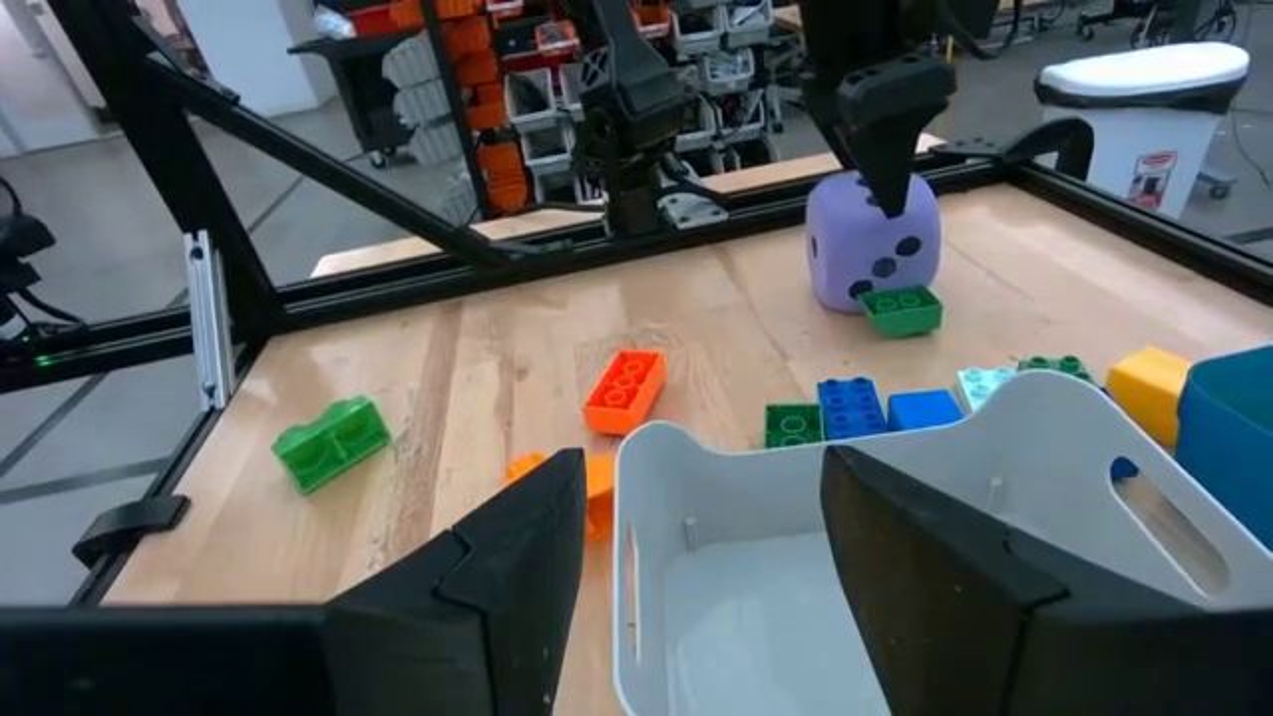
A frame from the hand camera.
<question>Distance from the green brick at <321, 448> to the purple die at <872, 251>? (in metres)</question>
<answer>About 0.389m.</answer>
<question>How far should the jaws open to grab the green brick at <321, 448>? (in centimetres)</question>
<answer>About 3.7cm.</answer>
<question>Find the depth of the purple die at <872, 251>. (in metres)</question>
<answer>About 0.450m.</answer>
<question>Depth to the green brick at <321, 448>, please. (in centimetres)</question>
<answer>About 40.2cm.</answer>
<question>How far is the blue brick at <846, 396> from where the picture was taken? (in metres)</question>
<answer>About 0.356m.</answer>
